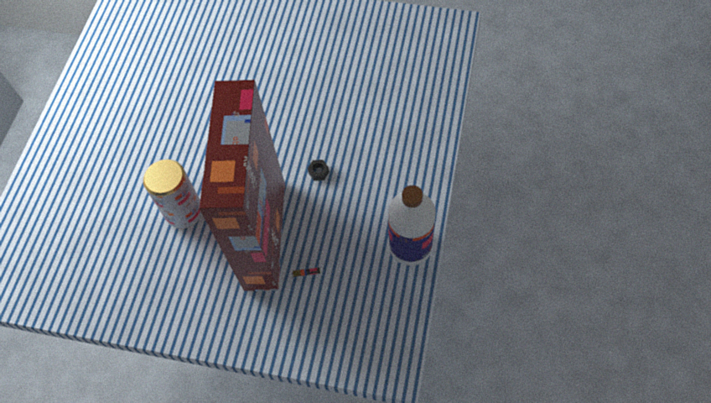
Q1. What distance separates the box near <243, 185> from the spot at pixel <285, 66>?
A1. About 50.7 centimetres.

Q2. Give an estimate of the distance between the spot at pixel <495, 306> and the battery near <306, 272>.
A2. roughly 75.8 centimetres

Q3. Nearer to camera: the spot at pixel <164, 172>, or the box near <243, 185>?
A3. That would be the box near <243, 185>.

